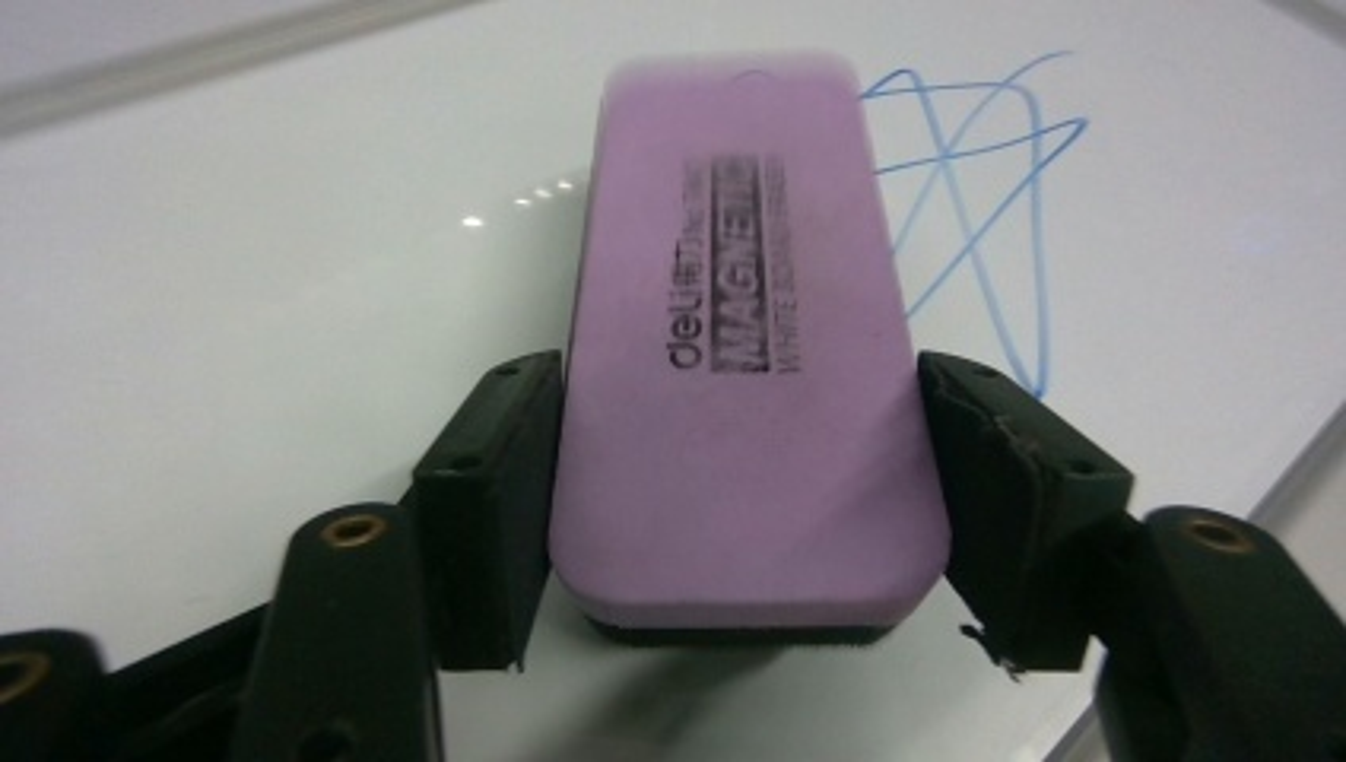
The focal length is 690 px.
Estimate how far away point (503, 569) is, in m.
0.073
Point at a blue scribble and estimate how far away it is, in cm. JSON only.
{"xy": [1049, 138], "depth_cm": 20.6}
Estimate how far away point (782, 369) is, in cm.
9.6
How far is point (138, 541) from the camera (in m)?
0.120
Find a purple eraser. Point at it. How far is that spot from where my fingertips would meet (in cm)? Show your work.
Where the fingertips would meet: at (731, 427), depth ≈ 11.4 cm
Purple eraser: at (750, 506), depth ≈ 8.7 cm
Ahead = object depth - fingertip depth = 8.7 - 11.4 = -2.7 cm
Right of the fingertips ≈ 0.0 cm
Down from the fingertips ≈ 0.8 cm
Distance = √(ahead² + right² + down²) = √((-2.7)² + 0.0² + 0.8²) = 2.8 cm
